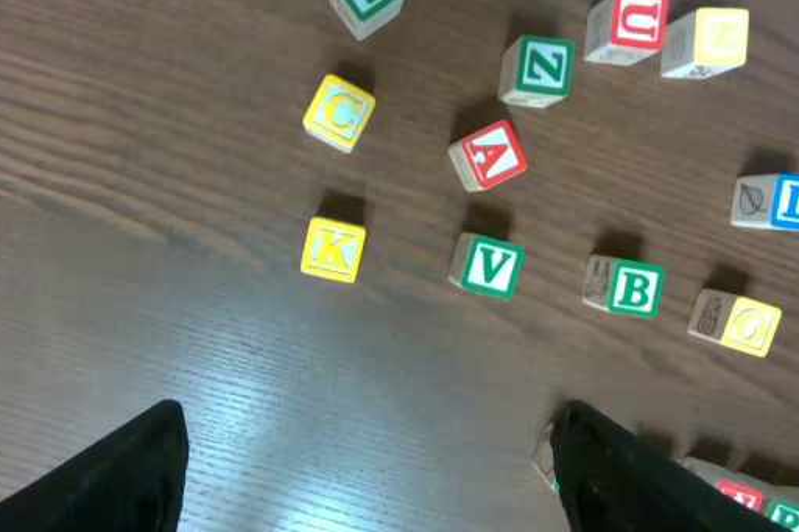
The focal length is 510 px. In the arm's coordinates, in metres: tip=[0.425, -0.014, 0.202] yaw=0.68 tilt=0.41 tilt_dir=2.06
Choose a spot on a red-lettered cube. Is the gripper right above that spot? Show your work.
Red-lettered cube: at (485, 153)
Spot straight below the gripper: (336, 289)
Error right in the image ≈ 0.078 m
Error up in the image ≈ 0.079 m
Image right, in the arm's axes = (cos(yaw), sin(yaw)) = (cos(0.68), sin(0.68)) = (0.778, 0.629)
Image up, in the arm's axes = (-sin(yaw), cos(yaw)) = (-0.629, 0.778)
Move = error right · image right + error up · image up = 0.078 · (0.778, 0.629) + 0.079 · (-0.629, 0.778) = (0.011, 0.111) m
Target = tip + move = (0.425, -0.014) + (0.011, 0.111) = (0.436, 0.097) m
Length of the move = √(0.011² + 0.111²) = 0.112 m
Lined up (within 0.02 m)? 0.112 ≥ 0.02, so no
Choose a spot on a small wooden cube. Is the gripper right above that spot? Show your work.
Small wooden cube: at (538, 63)
Spot straight below the gripper: (336, 289)
Error right in the image ≈ 0.105 m
Error up in the image ≈ 0.127 m
Image right, in the arm's axes = (cos(yaw), sin(yaw)) = (cos(0.68), sin(0.68)) = (0.778, 0.629)
Image up, in the arm's axes = (-sin(yaw), cos(yaw)) = (-0.629, 0.778)
Move = error right · image right + error up · image up = 0.105 · (0.778, 0.629) + 0.127 · (-0.629, 0.778) = (0.002, 0.165) m
Target = tip + move = (0.425, -0.014) + (0.002, 0.165) = (0.427, 0.151) m
Length of the move = √(0.002² + 0.165²) = 0.165 m
Lined up (within 0.02 m)? 0.165 ≥ 0.02, so no
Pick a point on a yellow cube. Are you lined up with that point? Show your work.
Yellow cube: at (340, 111)
Spot straight below the gripper: (336, 289)
Error right in the image ≈ 0.001 m
Error up in the image ≈ 0.098 m
Image right, in the arm's axes = (cos(yaw), sin(yaw)) = (cos(0.68), sin(0.68)) = (0.778, 0.629)
Image up, in the arm's axes = (-sin(yaw), cos(yaw)) = (-0.629, 0.778)
Move = error right · image right + error up · image up = 0.001 · (0.778, 0.629) + 0.098 · (-0.629, 0.778) = (-0.061, 0.077) m
Target = tip + move = (0.425, -0.014) + (-0.061, 0.077) = (0.364, 0.063) m
Length of the move = √((-0.061)² + 0.077²) = 0.098 m
Lined up (within 0.02 m)? 0.098 ≥ 0.02, so no
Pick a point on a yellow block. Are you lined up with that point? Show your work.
Yellow block: at (753, 324)
Spot straight below the gripper: (336, 289)
Error right in the image ≈ 0.238 m
Error up in the image ≈ -0.015 m
Image right, in the arm's axes = (cos(yaw), sin(yaw)) = (cos(0.68), sin(0.68)) = (0.778, 0.629)
Image up, in the arm's axes = (-sin(yaw), cos(yaw)) = (-0.629, 0.778)
Move = error right · image right + error up · image up = 0.238 · (0.778, 0.629) + (-0.015) · (-0.629, 0.778) = (0.195, 0.138) m
Target = tip + move = (0.425, -0.014) + (0.195, 0.138) = (0.620, 0.124) m
Length of the move = √(0.195² + 0.138²) = 0.239 m
Lined up (within 0.02 m)? 0.239 ≥ 0.02, so no
